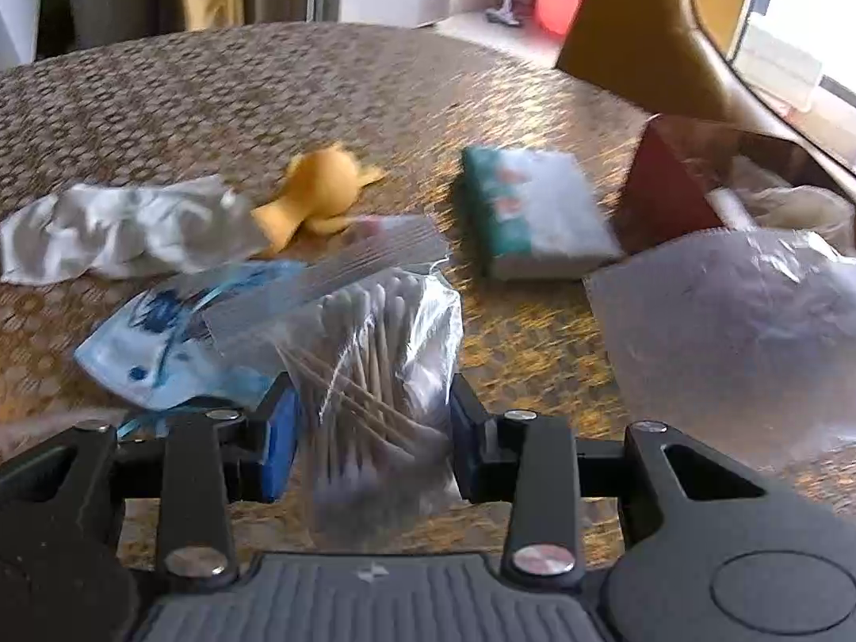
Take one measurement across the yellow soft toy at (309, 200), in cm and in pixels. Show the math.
Real size ≈ 4.6 cm
Edge pixels: (284, 182), (345, 227)
Size in pixels = √((345 − 284)² + (227 − 182)²) = 76 px
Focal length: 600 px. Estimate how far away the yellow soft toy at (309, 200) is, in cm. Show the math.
Depth = focal length × real size / size in pixels = 600 × 4.6 / 76 = 36.3 cm
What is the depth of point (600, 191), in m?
0.433
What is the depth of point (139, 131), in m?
0.439
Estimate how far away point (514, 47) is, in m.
2.149
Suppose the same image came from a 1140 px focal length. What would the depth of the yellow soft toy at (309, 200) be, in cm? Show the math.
Depth = focal length × real size / size in pixels = 1140 × 4.6 / 76 = 69.0 cm
